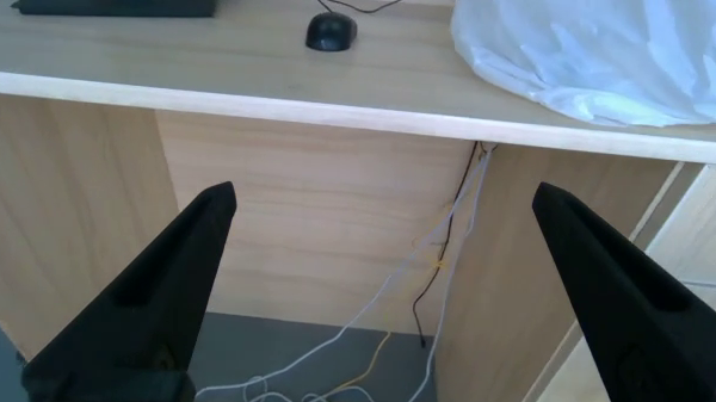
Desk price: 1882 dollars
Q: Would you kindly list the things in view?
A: Desk, mouse, white plastic bag, cables, gripper fingers, floor
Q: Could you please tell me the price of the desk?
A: The desk's price is 1882 dollars.
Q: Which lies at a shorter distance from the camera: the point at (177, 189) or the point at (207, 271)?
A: The point at (207, 271).
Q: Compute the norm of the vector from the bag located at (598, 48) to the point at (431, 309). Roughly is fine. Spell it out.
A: Eight hundred eighty-seven millimetres.
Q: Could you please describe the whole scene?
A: The view looks toward a light wooden desk with a black computer mouse and a white plastic bag on top. Several cables hang down beneath the desk to a grey floor. Two black gripper fingers reach in from the left and right edges.
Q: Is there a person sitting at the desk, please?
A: No, nobody is sitting there.
